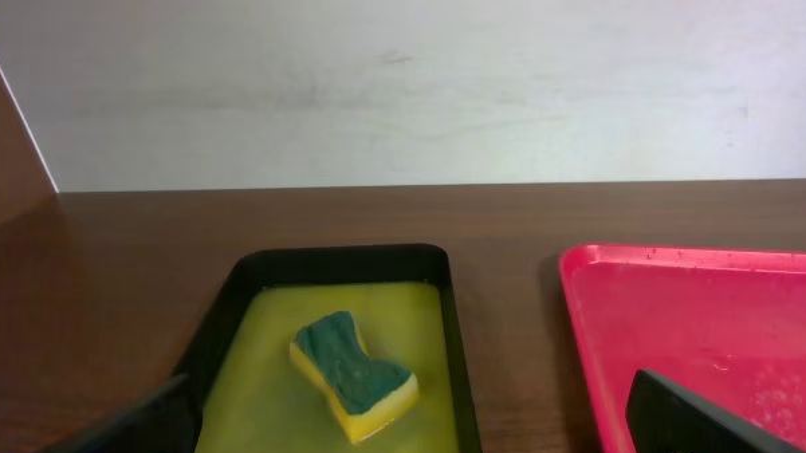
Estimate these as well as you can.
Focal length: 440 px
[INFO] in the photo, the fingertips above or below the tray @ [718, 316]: below
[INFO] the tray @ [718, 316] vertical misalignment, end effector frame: down by 14.4cm
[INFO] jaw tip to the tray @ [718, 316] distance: 37.0cm
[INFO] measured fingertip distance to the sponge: 18.9cm
